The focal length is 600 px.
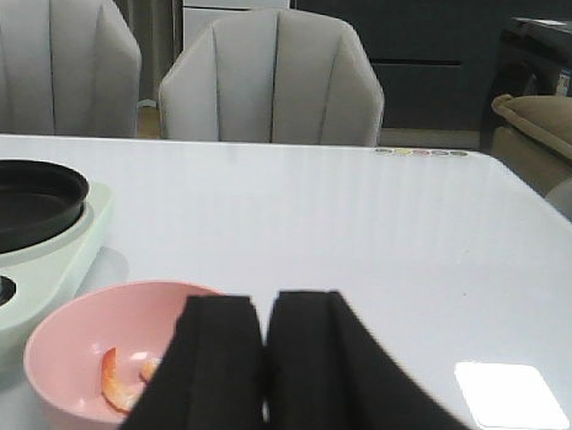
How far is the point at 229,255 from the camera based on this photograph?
0.579m

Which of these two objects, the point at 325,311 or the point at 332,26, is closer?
the point at 325,311

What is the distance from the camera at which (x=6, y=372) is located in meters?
0.407

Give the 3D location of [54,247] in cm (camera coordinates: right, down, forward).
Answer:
(-17.2, 2.4, 44.6)

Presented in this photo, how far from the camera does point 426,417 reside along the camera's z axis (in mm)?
77

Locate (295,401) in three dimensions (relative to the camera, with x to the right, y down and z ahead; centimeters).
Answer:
(0.1, 2.6, 8.6)

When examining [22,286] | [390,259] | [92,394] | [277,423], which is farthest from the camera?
[390,259]

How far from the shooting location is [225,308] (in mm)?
106

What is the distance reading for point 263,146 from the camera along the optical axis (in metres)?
0.907

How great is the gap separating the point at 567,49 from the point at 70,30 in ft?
4.716

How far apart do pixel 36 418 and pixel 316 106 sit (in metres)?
1.047

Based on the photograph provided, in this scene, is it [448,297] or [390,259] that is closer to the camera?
[448,297]

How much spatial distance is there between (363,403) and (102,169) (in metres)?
0.739

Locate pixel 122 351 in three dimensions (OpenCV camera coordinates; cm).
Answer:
(-10.5, 8.8, 39.2)

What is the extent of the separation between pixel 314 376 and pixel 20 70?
1803 mm

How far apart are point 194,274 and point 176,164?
0.299 metres

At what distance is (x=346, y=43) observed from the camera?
4.254ft

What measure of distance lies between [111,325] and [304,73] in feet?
3.371

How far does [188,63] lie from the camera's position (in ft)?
4.207

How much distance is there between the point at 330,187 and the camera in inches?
29.90

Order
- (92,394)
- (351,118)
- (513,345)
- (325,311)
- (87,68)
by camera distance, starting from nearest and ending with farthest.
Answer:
(325,311) → (92,394) → (513,345) → (351,118) → (87,68)

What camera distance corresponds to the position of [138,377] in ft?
1.272
